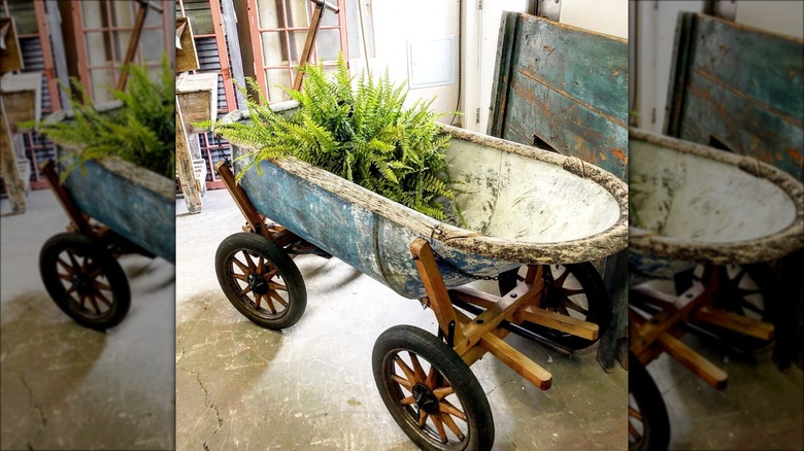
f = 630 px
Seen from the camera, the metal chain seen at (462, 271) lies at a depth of 2.03 m.
